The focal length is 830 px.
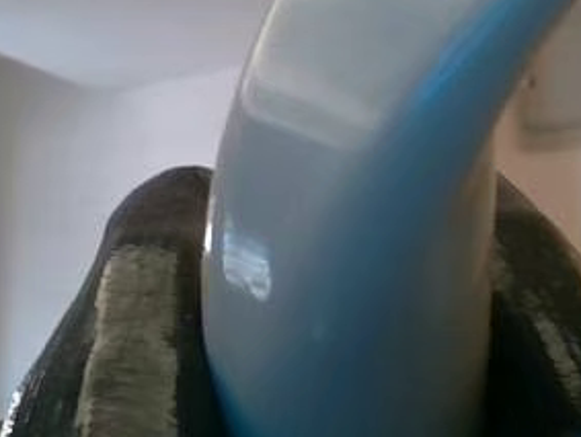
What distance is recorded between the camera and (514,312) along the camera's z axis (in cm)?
6.4

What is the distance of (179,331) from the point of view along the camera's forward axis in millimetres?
63

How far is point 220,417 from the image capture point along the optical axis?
61 millimetres

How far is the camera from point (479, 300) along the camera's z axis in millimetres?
60

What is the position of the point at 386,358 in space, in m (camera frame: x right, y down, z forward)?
(0.006, 0.009, 0.058)

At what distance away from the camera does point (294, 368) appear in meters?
0.06

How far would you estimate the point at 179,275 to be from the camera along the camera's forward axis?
6.6cm

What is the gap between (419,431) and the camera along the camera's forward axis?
0.06 meters

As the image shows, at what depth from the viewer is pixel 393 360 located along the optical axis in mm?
58

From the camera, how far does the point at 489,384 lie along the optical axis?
0.06m
